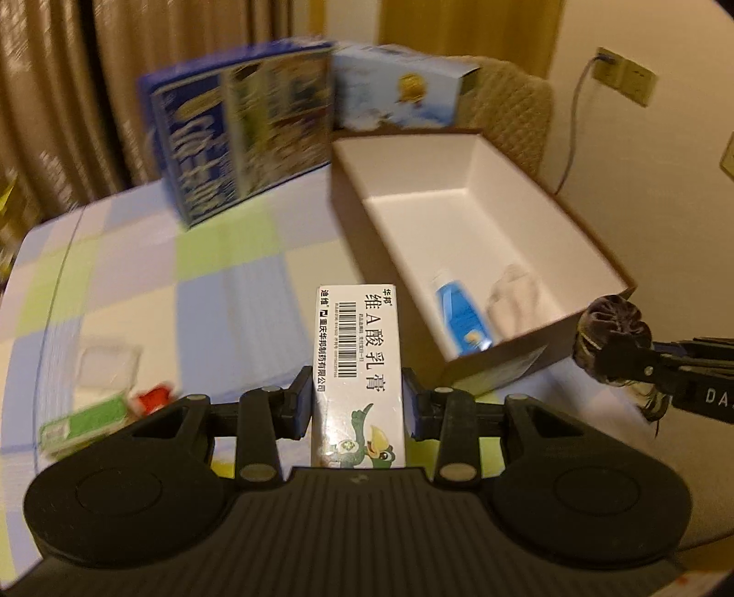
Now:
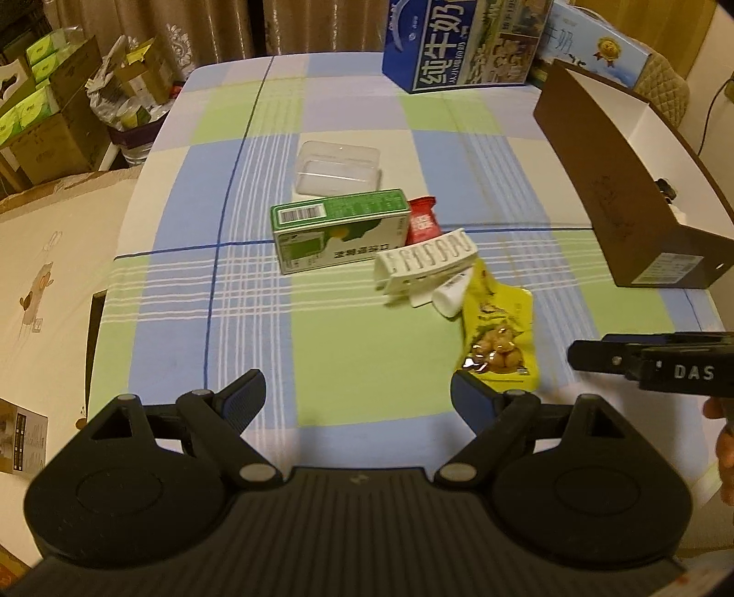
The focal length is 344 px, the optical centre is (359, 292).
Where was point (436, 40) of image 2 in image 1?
[191, 166]
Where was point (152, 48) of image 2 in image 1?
[13, 193]
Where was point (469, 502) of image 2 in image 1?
on the gripper
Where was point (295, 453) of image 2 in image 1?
out of view
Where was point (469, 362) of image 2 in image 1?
hidden
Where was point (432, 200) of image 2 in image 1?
[166, 388]
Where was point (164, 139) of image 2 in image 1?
[0, 331]
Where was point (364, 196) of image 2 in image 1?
[94, 411]
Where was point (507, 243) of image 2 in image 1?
hidden
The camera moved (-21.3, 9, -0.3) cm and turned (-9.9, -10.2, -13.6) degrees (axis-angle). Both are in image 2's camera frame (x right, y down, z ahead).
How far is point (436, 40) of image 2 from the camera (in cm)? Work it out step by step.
In image 1: (191, 166)
Lens distortion: too large to triangulate
Depth: about 39.1 cm
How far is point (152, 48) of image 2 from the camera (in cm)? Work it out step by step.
In image 1: (13, 193)
Lens distortion: too large to triangulate
Depth: about 68.3 cm
